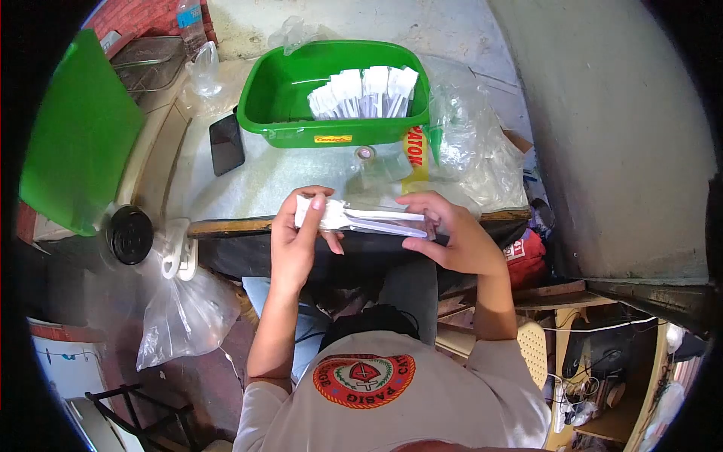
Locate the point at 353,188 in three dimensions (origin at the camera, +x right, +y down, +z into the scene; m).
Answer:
(-0.036, -0.084, 0.451)

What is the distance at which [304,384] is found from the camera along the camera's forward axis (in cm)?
25.9

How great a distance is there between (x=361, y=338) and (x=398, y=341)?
0.073 meters

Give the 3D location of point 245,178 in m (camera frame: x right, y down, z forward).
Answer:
(-0.272, -0.114, 0.436)

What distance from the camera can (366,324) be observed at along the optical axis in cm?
48.0

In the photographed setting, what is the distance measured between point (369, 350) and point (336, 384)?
0.148 metres

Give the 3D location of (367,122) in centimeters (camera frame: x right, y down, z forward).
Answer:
(-0.7, -20.9, 40.9)

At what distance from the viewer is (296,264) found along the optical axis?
24.9cm

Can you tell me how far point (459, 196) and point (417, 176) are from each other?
0.100m

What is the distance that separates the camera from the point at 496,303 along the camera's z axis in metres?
0.289

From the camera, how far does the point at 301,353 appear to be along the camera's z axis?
460 millimetres

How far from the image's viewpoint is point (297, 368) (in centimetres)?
40.8

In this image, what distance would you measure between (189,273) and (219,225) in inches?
5.94

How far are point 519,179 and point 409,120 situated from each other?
0.939 feet

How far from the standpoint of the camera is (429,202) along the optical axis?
0.259 m

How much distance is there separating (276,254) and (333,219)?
0.260ft

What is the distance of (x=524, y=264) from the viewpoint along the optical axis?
39.52 inches

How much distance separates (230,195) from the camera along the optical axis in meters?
0.422
